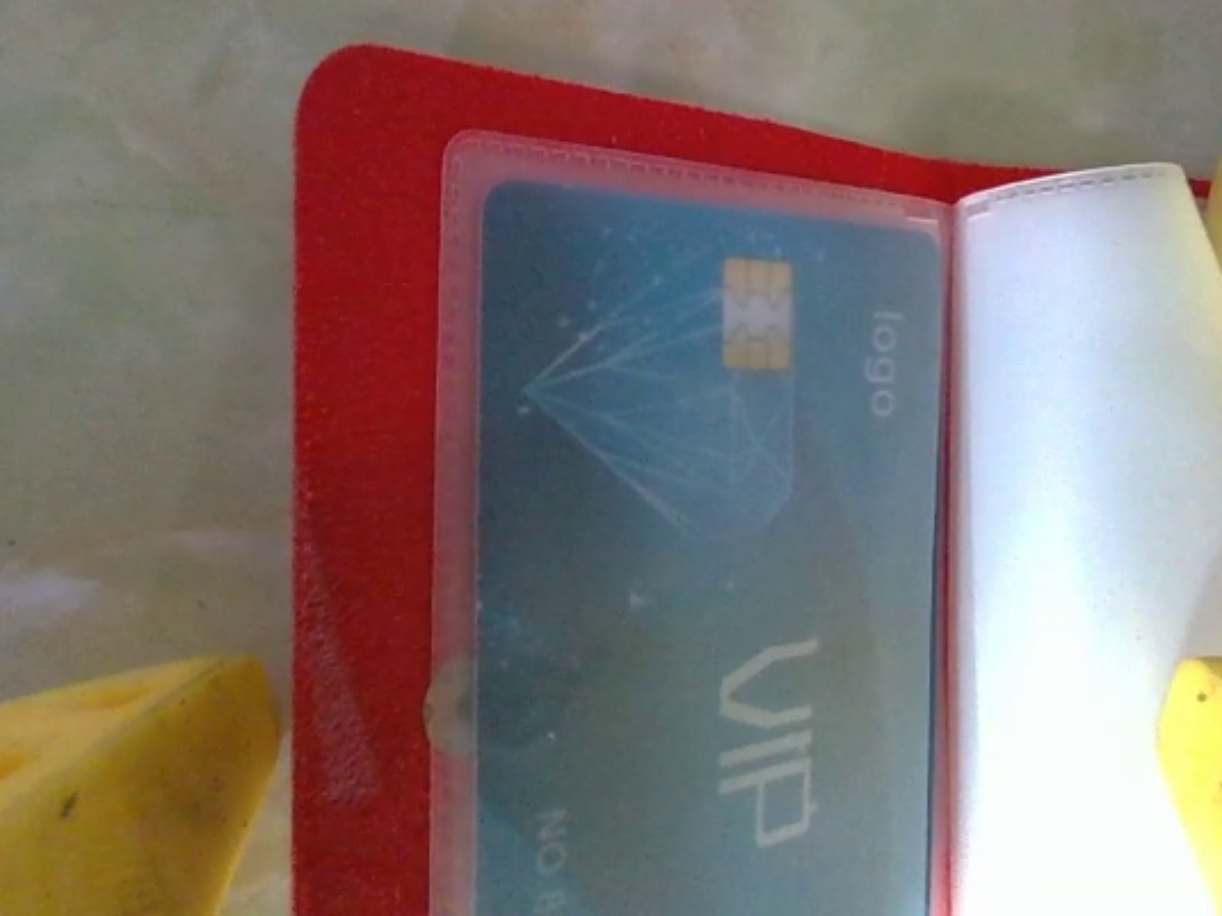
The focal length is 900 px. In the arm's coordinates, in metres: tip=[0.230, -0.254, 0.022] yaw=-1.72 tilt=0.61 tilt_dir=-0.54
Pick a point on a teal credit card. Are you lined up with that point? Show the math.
Teal credit card: pixel (704, 551)
Going straight down, the gripper lands at: (713, 647)
Offset right in the picture: about -0.003 m
Offset up in the picture: about 0.011 m
Picture right, in the arm's axes = (cos(yaw), sin(yaw)) = (cos(-1.72), sin(-1.72)) = (-0.149, -0.989)
Picture up, in the arm's axes = (-sin(yaw), cos(yaw)) = (0.989, -0.149)
Move = offset right * picture right + offset up * picture up = -0.003 * (-0.149, -0.989) + 0.011 * (0.989, -0.149) = (0.011, 0.001) m
New position = tip + move = (0.230, -0.254) + (0.011, 0.001) = (0.241, -0.253) m
Length of the move = sqrt(0.011^2 + 0.001^2) = 0.011 m
Lined up (within 0.02 m)? 0.011 < 0.02, so yes
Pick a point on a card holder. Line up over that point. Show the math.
Card holder: pixel (362, 391)
Going straight down, the gripper lands at: (713, 647)
Offset right in the picture: about -0.034 m
Offset up in the picture: about 0.027 m
Picture right, in the arm's axes = (cos(yaw), sin(yaw)) = (cos(-1.72), sin(-1.72)) = (-0.149, -0.989)
Picture up, in the arm's axes = (-sin(yaw), cos(yaw)) = (0.989, -0.149)
Move = offset right * picture right + offset up * picture up = -0.034 * (-0.149, -0.989) + 0.027 * (0.989, -0.149) = (0.032, 0.030) m
New position = tip + move = (0.230, -0.254) + (0.032, 0.030) = (0.262, -0.224) m
Length of the move = sqrt(0.032^2 + 0.030^2) = 0.044 m
Lined up to begin with (within 0.02 m)? 0.044 >= 0.02, so no
